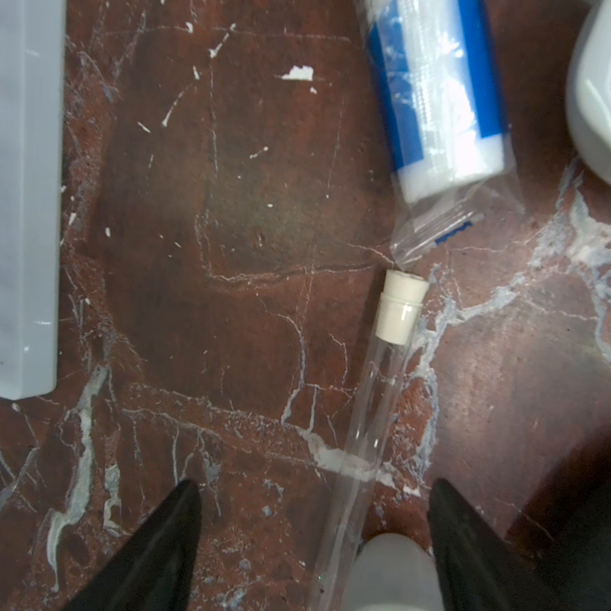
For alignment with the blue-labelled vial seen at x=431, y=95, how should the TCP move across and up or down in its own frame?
3.1 centimeters to the right, then 9.3 centimeters up

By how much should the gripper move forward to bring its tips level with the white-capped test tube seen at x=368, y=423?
Approx. 4.2 centimeters

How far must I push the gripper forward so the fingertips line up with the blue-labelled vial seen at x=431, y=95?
Approx. 4.1 centimeters

